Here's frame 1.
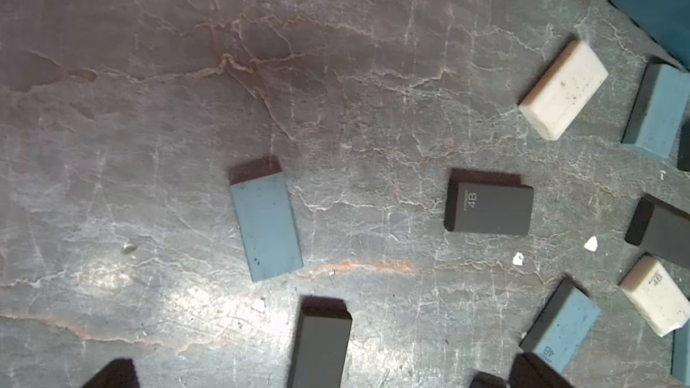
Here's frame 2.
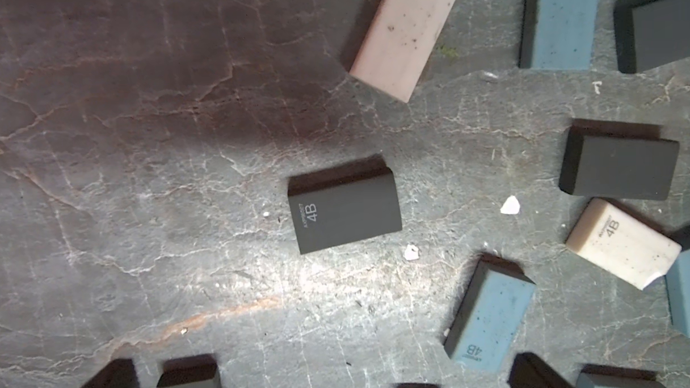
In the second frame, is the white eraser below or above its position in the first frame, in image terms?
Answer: below
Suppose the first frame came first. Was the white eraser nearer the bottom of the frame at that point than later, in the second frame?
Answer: no
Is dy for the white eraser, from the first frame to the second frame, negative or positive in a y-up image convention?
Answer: negative
